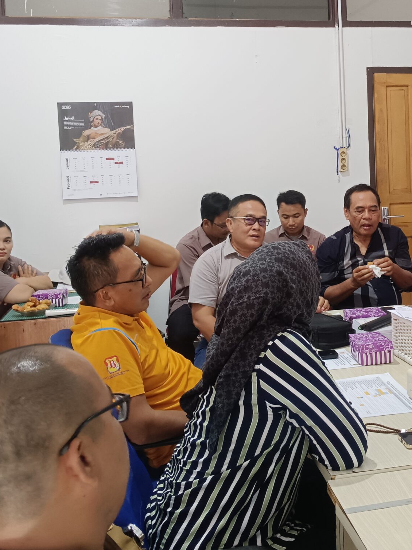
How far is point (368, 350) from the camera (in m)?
2.232
